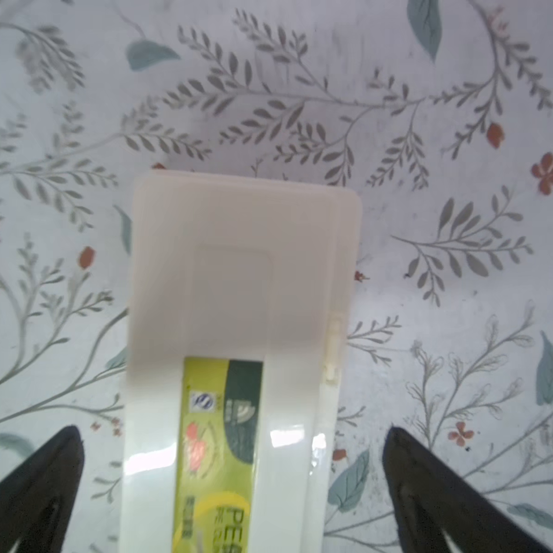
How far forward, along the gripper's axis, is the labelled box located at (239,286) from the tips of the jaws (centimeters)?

4 cm

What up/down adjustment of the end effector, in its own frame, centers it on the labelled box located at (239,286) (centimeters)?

up: 3 cm

